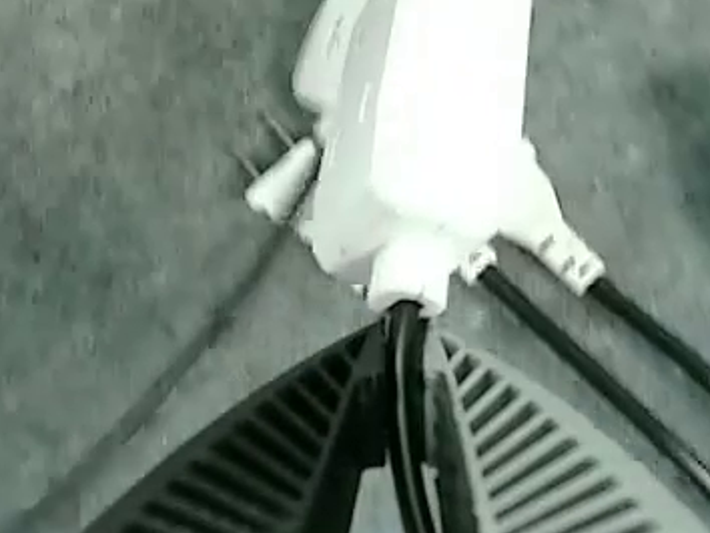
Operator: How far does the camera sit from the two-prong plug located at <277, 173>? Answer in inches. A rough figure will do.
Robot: The depth is 9 in.
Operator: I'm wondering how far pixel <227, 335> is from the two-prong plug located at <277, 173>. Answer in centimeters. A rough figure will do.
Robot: I get 5 cm.
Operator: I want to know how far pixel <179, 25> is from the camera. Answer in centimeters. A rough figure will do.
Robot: Approximately 25 cm.
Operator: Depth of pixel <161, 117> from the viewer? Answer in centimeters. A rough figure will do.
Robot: I'd estimate 25 cm.
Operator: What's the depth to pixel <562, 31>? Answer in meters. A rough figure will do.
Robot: It's 0.23 m away.
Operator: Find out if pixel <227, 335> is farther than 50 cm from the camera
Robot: no
